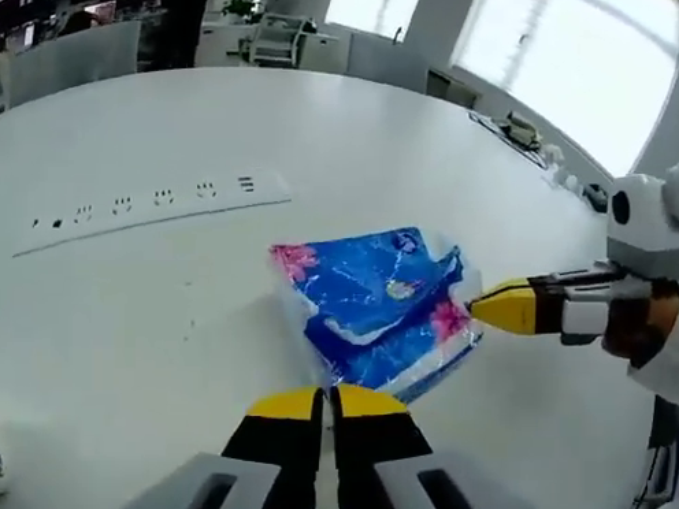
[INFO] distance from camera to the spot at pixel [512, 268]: 312 mm
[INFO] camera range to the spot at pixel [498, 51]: 1648 mm
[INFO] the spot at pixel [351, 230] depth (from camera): 268 mm
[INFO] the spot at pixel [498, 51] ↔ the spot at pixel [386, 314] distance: 2591 mm
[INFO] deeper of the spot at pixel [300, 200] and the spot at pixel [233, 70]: the spot at pixel [233, 70]
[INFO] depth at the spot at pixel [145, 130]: 300 mm
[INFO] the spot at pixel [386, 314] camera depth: 157 mm
